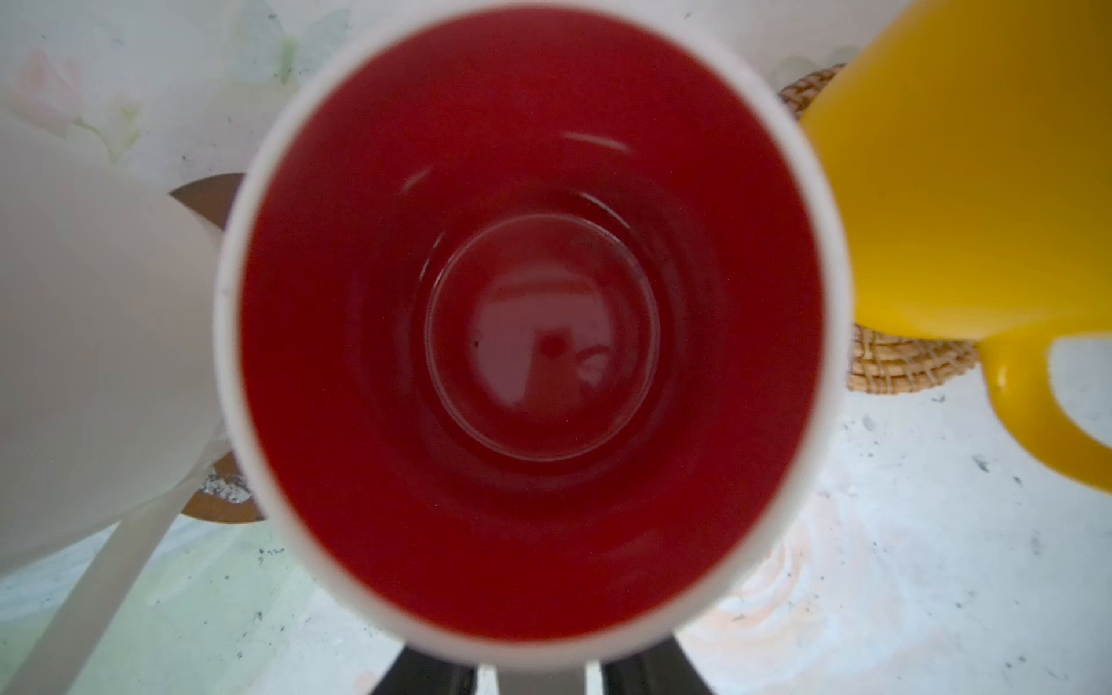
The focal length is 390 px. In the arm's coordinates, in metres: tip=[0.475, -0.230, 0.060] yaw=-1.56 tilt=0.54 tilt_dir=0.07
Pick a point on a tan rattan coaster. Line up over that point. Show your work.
Tan rattan coaster: pixel (897, 365)
Going straight down, the gripper lands at: (543, 499)
Offset right in the image ≈ 0.118 m
Offset up in the image ≈ 0.043 m
Image right, in the arm's axes = (cos(yaw), sin(yaw)) = (cos(-1.56), sin(-1.56)) = (0.011, -1.000)
Image up, in the arm's axes = (-sin(yaw), cos(yaw)) = (1.000, 0.011)
Move = offset right × image right + offset up × image up = 0.118 × (0.011, -1.000) + 0.043 × (1.000, 0.011) = (0.044, -0.118) m
Target = tip + move = (0.475, -0.230) + (0.044, -0.118) = (0.519, -0.348) m
Distance to move = √(0.044² + (-0.118)²) = 0.126 m
Lined up before moving (within 0.02 m)? 0.126 ≥ 0.02, so no
